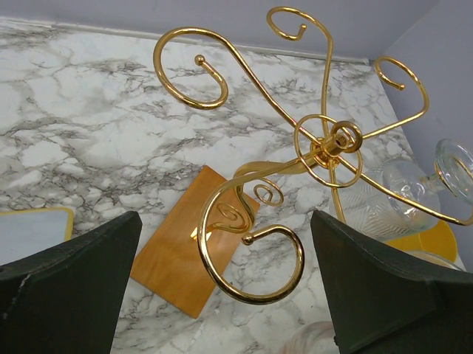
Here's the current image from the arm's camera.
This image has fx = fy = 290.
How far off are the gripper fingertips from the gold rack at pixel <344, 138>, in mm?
93 millimetres
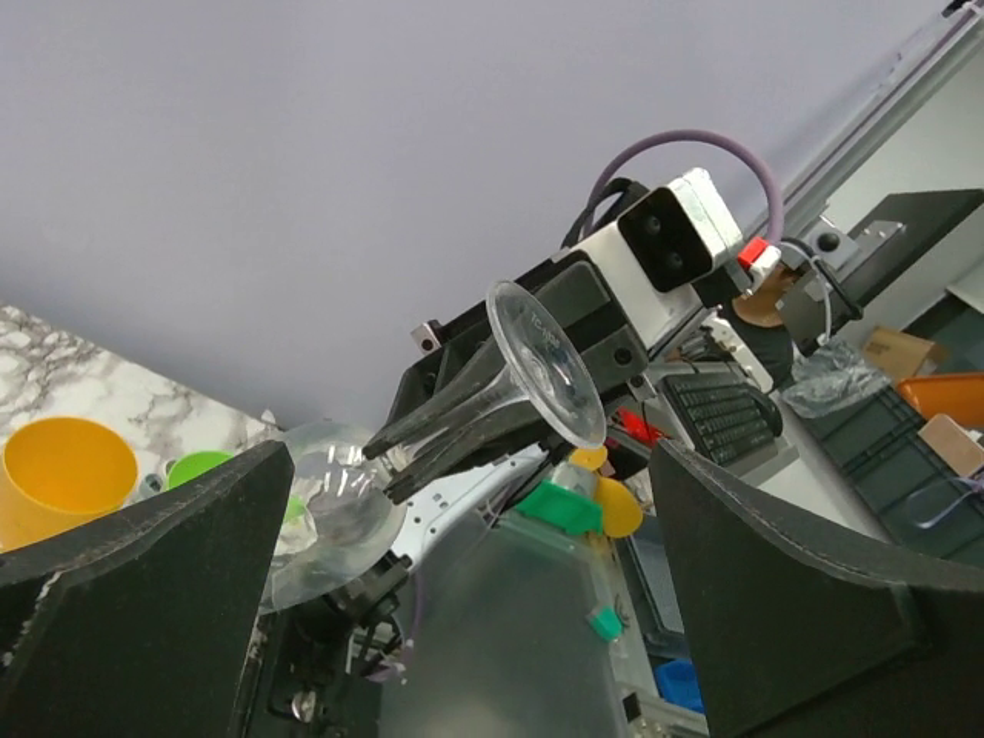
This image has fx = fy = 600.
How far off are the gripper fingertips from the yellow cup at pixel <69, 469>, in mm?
448 millimetres
